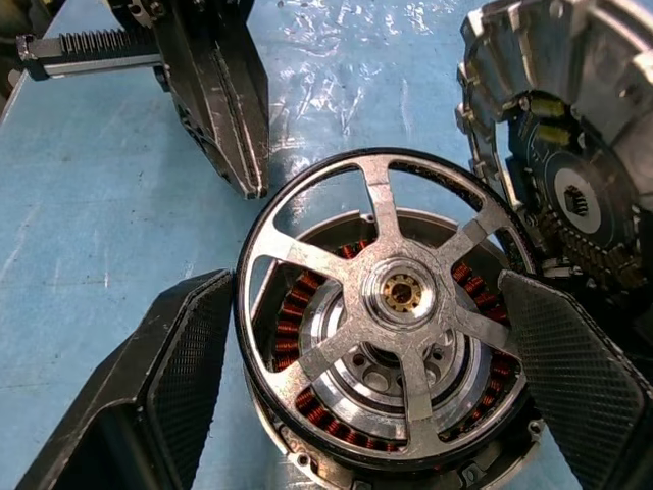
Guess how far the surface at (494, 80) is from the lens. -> 9.8 centimetres.
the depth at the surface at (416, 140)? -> 21.2 centimetres.
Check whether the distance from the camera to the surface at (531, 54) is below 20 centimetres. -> Yes.
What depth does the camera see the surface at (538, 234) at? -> 11.0 centimetres.
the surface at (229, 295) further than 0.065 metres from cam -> Yes.
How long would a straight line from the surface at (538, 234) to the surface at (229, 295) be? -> 8.4 centimetres.
